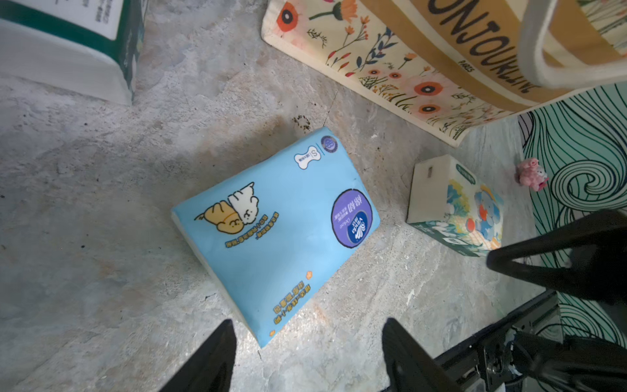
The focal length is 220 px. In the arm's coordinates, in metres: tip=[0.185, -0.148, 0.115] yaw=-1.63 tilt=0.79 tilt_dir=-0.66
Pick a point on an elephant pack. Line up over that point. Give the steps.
Elephant pack: at (454, 207)
Spot straight below the gripper: (266, 295)
Offset right in the image ≈ 0.233 m
Offset up in the image ≈ 0.068 m
Image right, in the arm's axes = (cos(yaw), sin(yaw)) = (cos(-1.63), sin(-1.63)) = (-0.059, -0.998)
Image up, in the arm's axes = (-sin(yaw), cos(yaw)) = (0.998, -0.059)
Move = offset right * image right + offset up * image up = 0.233 * (-0.059, -0.998) + 0.068 * (0.998, -0.059) = (0.054, -0.237) m
New position = tip + move = (0.185, -0.148) + (0.054, -0.237) = (0.239, -0.385) m
Length of the move = sqrt(0.054^2 + (-0.237)^2) = 0.243 m
Lined up before the move (within 0.02 m)? 0.243 >= 0.02, so no
